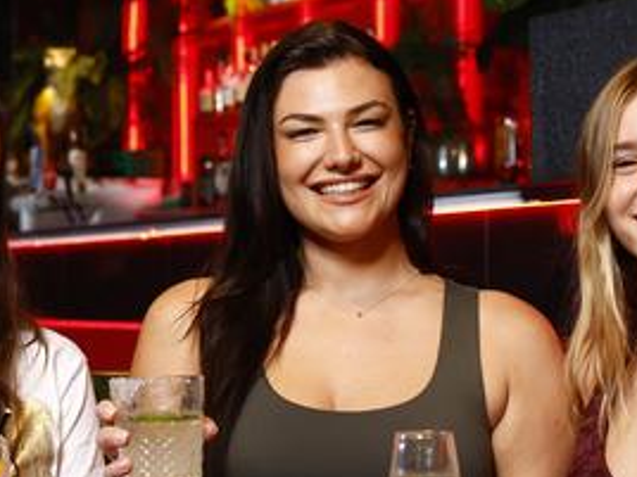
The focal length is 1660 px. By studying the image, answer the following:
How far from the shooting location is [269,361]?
232 cm

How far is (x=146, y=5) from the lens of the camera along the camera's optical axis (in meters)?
10.8

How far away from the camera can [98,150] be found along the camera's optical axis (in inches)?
428

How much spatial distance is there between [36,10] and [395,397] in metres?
8.85

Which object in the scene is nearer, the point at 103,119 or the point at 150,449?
the point at 150,449

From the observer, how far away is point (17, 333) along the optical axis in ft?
7.23

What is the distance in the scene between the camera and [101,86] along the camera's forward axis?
10471mm

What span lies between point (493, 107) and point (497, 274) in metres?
2.76

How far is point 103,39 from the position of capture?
1111 cm

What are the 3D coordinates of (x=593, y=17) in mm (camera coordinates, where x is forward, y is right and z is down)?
(3969, 654, -526)

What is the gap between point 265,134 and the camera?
7.96ft

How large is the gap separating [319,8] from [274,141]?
248 inches

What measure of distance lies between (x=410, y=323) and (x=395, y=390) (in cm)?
13

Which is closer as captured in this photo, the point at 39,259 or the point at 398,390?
the point at 398,390

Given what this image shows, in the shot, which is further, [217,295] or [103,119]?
[103,119]

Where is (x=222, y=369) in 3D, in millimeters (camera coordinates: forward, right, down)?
(2288, -133, 181)

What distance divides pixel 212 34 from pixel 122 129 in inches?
54.3

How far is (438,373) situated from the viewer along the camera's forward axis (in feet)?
7.38

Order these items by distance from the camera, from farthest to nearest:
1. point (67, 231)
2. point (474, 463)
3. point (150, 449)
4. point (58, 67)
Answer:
point (58, 67) > point (67, 231) > point (474, 463) > point (150, 449)

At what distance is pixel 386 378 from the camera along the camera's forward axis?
2282 mm

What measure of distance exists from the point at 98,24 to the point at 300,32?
29.2ft

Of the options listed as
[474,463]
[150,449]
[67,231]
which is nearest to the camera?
[150,449]

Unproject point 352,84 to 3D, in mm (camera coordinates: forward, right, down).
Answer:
(2339, 48, -217)
